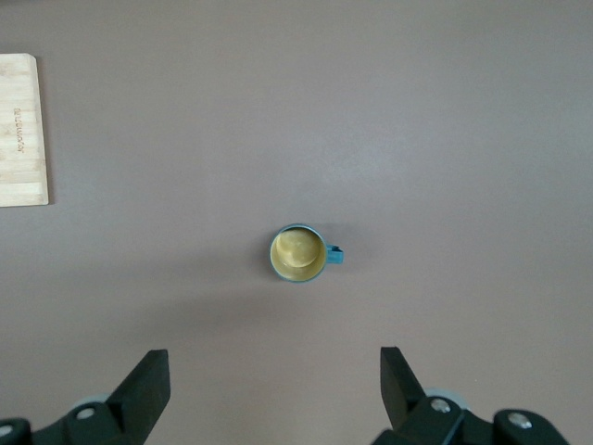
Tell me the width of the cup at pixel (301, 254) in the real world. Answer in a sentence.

The breadth of the cup at pixel (301, 254) is about 9.1 centimeters.

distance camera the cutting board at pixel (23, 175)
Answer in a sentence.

The camera sees the cutting board at pixel (23, 175) at a depth of 57.2 centimeters.

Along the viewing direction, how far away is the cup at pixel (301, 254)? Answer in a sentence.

Seen from the camera, the cup at pixel (301, 254) lies at a depth of 59.3 centimeters.

